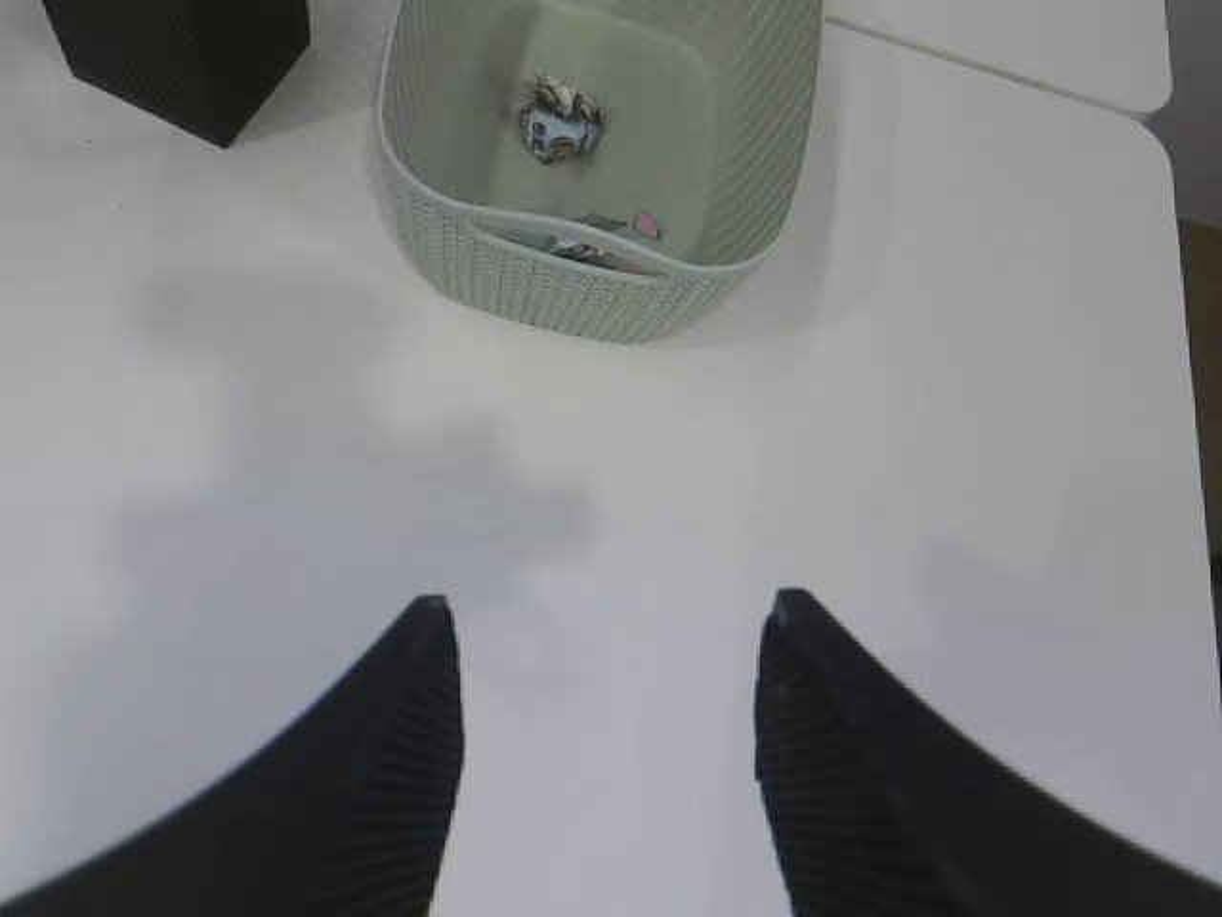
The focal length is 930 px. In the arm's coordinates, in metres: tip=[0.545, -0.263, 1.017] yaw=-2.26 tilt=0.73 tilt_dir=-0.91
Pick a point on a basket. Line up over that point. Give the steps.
Basket: pixel (701, 85)
Spot straight below the gripper: (467, 670)
Offset right in the picture ≈ 0.108 m
Offset up in the picture ≈ 0.278 m
Picture right, in the arm's axes = (cos(yaw), sin(yaw)) = (cos(-2.26), sin(-2.26)) = (-0.636, -0.772)
Picture up, in the arm's axes = (-sin(yaw), cos(yaw)) = (0.772, -0.636)
Move = offset right · picture right + offset up · picture up = 0.108 · (-0.636, -0.772) + 0.278 · (0.772, -0.636) = (0.146, -0.260) m
New position = tip + move = (0.545, -0.263) + (0.146, -0.260) = (0.691, -0.523) m
Distance to move = √(0.146² + (-0.260)²) = 0.298 m
Lined up already (within 0.02 m)? 0.298 ≥ 0.02, so no
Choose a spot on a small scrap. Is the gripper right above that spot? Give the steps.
Small scrap: pixel (562, 119)
Spot straight below the gripper: (467, 670)
Offset right in the picture ≈ 0.036 m
Offset up in the picture ≈ 0.239 m
Picture right, in the arm's axes = (cos(yaw), sin(yaw)) = (cos(-2.26), sin(-2.26)) = (-0.636, -0.772)
Picture up, in the arm's axes = (-sin(yaw), cos(yaw)) = (0.772, -0.636)
Move = offset right · picture right + offset up · picture up = 0.036 · (-0.636, -0.772) + 0.239 · (0.772, -0.636) = (0.162, -0.180) m
New position = tip + move = (0.545, -0.263) + (0.162, -0.180) = (0.707, -0.443) m
Distance to move = √(0.162² + (-0.180)²) = 0.242 m
Lined up (within 0.02 m)? 0.242 ≥ 0.02, so no
